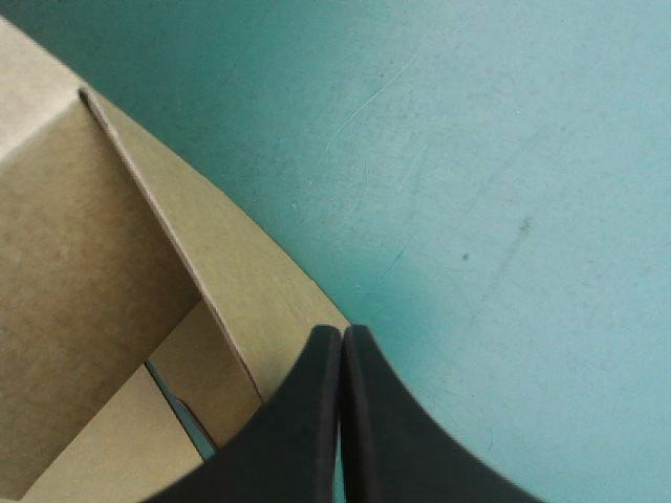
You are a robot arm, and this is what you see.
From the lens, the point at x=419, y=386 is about 289 mm away.
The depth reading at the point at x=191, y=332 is 286 mm.
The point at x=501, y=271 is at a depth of 289 mm.
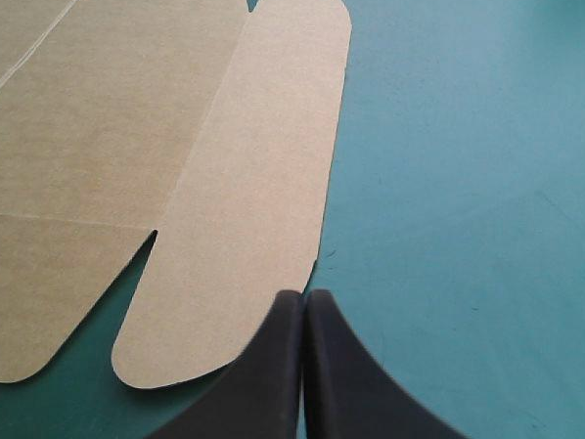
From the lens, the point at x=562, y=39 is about 450 mm away.
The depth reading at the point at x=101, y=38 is 446 mm.
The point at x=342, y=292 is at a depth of 284 mm.
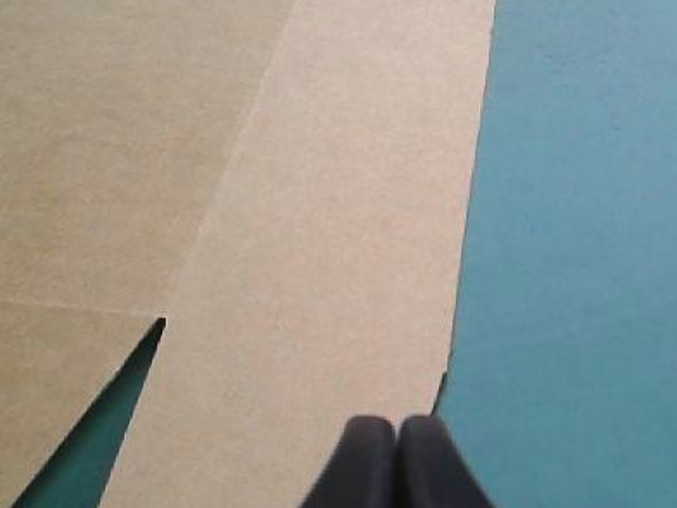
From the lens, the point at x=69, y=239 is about 329 mm away.
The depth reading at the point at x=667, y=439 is 274 mm.
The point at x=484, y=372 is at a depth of 293 mm.
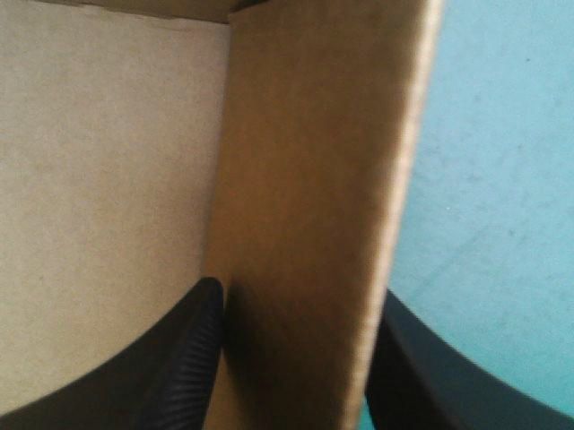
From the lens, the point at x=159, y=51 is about 140 mm away.
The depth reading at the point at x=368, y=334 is 77 mm.
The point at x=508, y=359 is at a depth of 180 mm.
